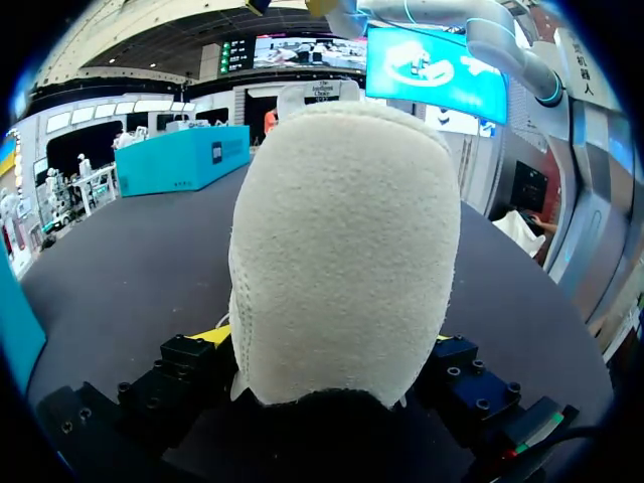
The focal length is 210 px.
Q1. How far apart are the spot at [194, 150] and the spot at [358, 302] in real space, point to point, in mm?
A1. 457mm

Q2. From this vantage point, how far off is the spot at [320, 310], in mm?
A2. 48mm

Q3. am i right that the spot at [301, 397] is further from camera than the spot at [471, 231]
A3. no

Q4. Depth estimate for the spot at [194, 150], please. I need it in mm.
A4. 352mm

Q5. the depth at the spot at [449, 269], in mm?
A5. 49mm

